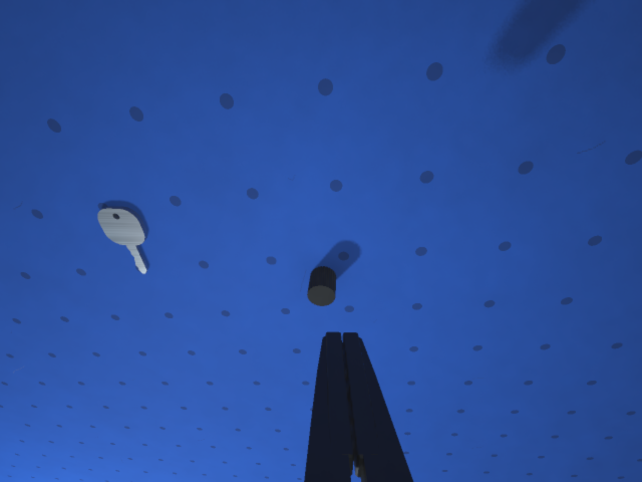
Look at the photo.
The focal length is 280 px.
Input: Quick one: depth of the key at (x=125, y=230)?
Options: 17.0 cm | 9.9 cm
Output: 17.0 cm
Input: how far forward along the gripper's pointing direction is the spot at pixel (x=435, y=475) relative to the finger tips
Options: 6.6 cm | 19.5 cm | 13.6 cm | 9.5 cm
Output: 13.6 cm
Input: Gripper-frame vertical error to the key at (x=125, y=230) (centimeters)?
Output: 1.9 cm up
